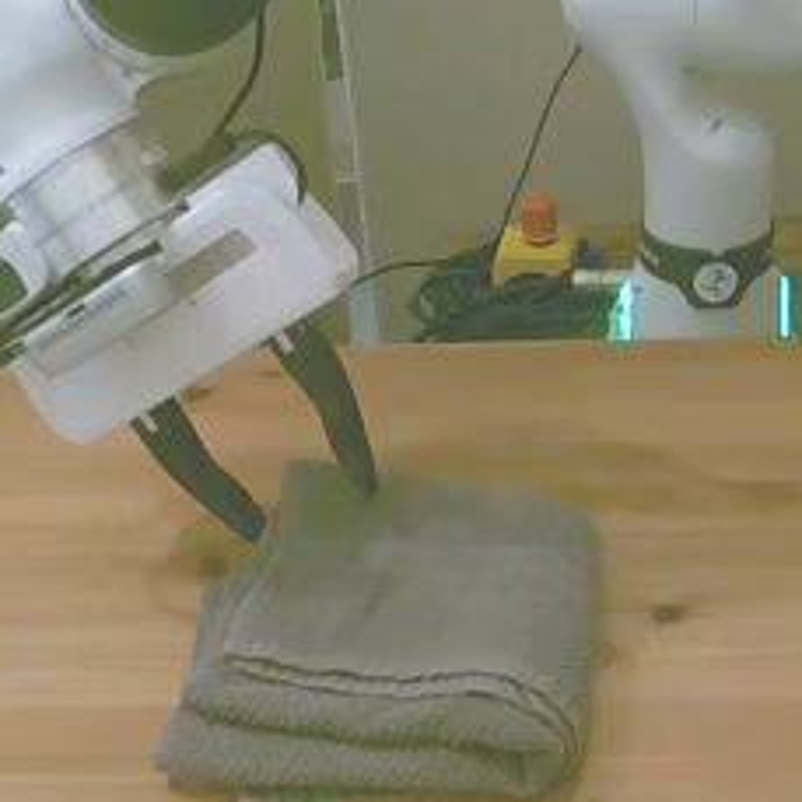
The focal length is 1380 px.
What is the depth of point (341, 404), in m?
0.72
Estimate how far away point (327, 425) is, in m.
0.72
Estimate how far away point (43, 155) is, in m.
0.66
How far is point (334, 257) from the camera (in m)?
0.68
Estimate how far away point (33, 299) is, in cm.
71.0
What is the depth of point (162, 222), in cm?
68.5
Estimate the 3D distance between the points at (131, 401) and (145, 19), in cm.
21.2
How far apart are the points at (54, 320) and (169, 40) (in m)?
0.18
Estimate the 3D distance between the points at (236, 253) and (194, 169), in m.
0.05
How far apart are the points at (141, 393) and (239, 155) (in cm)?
14.2
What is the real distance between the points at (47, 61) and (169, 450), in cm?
21.0
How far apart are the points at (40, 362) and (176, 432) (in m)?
0.08
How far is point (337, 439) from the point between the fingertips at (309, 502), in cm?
5.3
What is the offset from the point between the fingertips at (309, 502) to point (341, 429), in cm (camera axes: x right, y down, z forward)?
2.2, -4.0, -3.9
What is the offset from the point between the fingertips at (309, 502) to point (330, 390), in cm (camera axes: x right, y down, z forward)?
1.7, -6.0, -4.4
